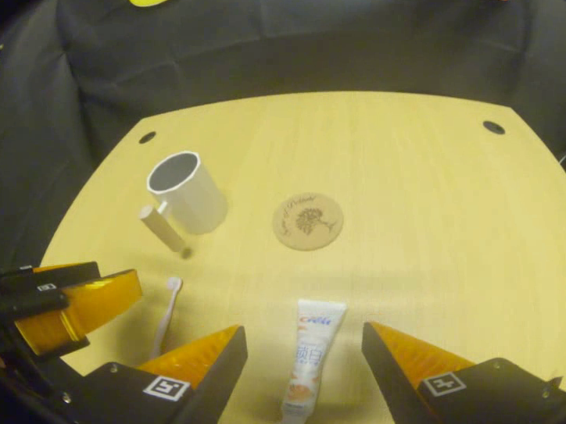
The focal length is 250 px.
the round coaster width: 9.2 centimeters
the white toothpaste tube depth value: 21.8 centimeters
measured depth of the round coaster: 33.5 centimeters
est. distance the round coaster located at (309, 213) to the white toothpaste tube located at (320, 315): 16.0 centimeters
